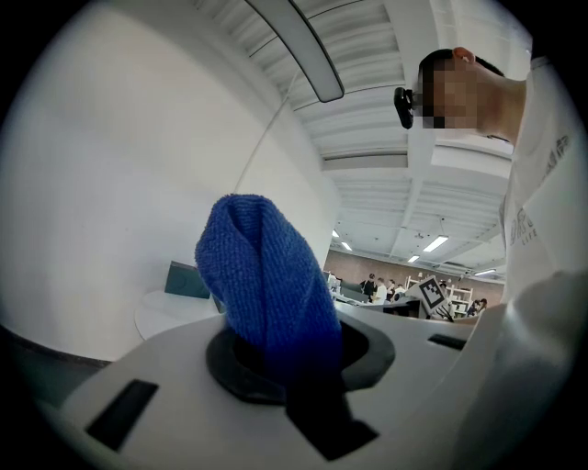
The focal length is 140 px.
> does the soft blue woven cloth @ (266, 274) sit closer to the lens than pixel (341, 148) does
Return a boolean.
true
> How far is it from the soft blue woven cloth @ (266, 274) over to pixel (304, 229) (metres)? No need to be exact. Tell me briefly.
The soft blue woven cloth @ (266, 274) and pixel (304, 229) are 1.62 m apart.
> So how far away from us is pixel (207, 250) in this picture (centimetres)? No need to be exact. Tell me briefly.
Pixel (207, 250) is at a depth of 7 cm.
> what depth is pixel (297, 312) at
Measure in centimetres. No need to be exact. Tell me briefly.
From the lens, pixel (297, 312) is about 7 cm away.
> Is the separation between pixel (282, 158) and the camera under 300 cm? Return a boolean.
true
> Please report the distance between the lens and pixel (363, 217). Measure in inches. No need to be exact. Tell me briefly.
In camera coordinates, pixel (363, 217) has a depth of 115 in.
